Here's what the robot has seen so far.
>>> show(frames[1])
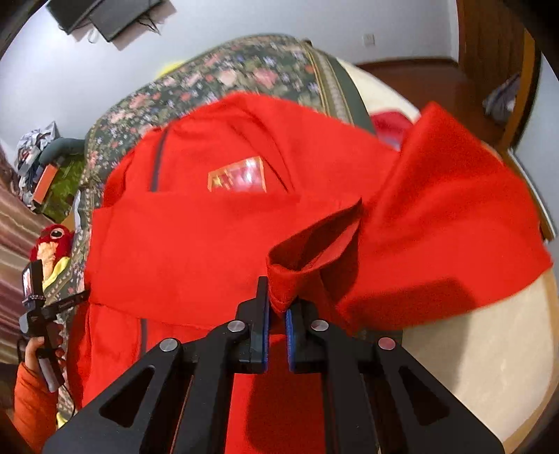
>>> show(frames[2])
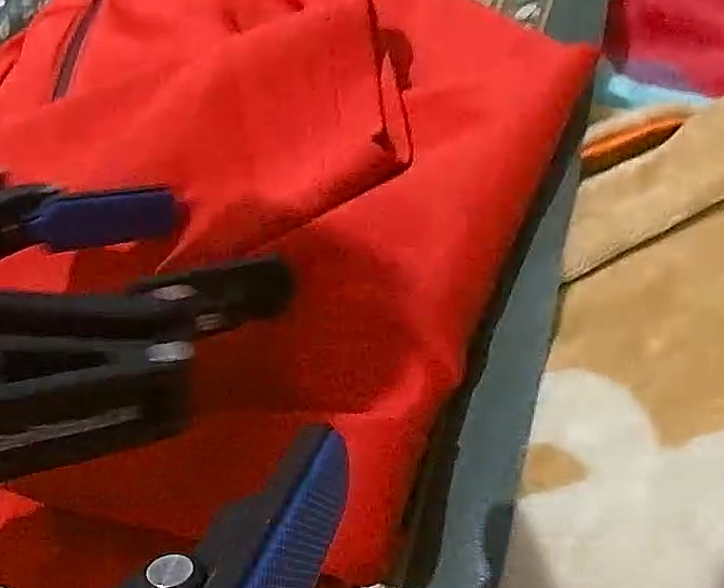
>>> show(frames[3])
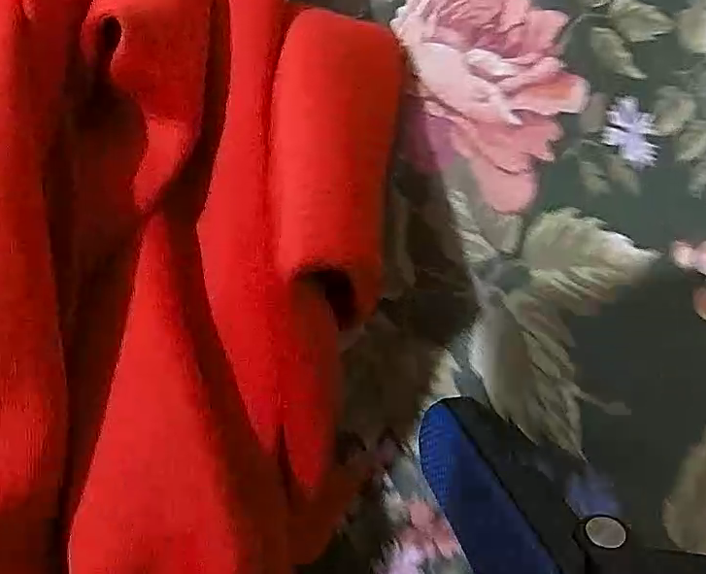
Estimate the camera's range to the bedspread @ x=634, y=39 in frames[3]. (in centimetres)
12.5

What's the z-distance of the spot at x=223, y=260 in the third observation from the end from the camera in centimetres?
15.6

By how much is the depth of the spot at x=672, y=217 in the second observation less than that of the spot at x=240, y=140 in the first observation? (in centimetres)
3.6

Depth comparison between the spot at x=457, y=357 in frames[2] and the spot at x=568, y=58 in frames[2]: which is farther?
spot at x=568, y=58 in frames[2]

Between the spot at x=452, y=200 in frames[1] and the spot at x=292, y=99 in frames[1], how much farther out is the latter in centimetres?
19.0

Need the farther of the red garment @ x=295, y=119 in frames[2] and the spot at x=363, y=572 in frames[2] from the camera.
red garment @ x=295, y=119 in frames[2]

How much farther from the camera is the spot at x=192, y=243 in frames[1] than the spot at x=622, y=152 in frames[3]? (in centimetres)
5.2

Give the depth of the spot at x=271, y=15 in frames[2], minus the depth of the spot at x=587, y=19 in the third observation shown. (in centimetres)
15.6

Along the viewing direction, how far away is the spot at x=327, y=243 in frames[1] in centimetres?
13.4

